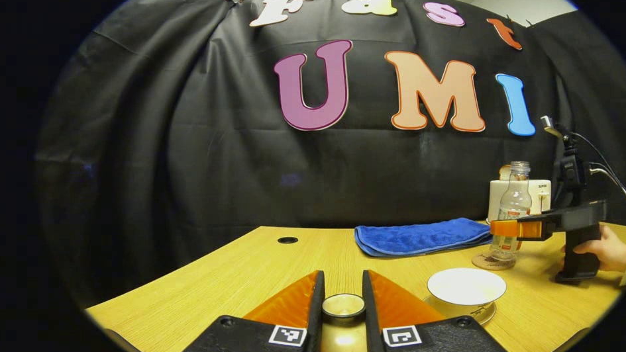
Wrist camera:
Of the wooden table located at (239, 276) and the point at (403, 202), the one nearer the lens is the wooden table located at (239, 276).
The white teacup located at (466, 286) sits 14.7 centimeters from the camera.
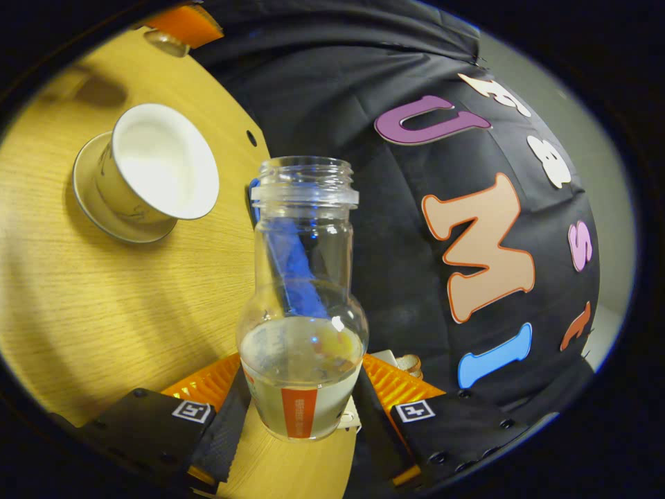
Of the towel located at (291, 267) and the point at (449, 170), the one nearer the lens is the towel located at (291, 267).
The point at (285, 304) sits 8.4 centimeters from the camera.
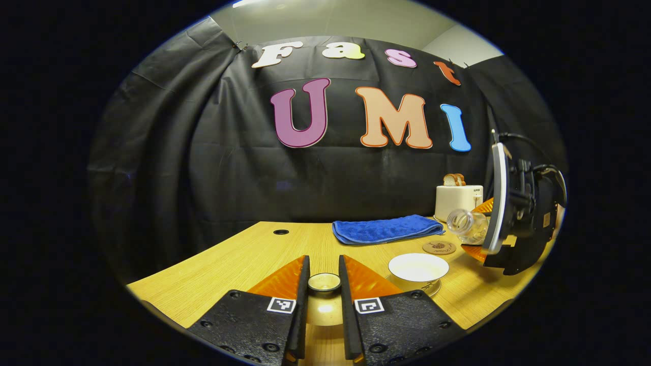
Of the point at (323, 190) and the teacup lid located at (324, 282), the one nearer the lens is the teacup lid located at (324, 282).
The point at (423, 229) sits 42.0 centimeters from the camera.
